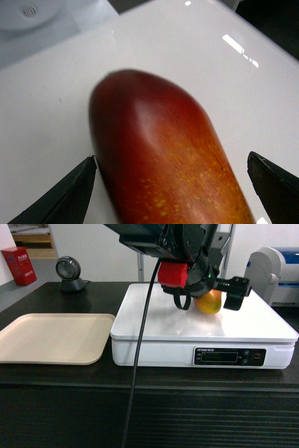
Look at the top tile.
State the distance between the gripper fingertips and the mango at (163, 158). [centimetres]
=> 2.9 cm in a straight line.
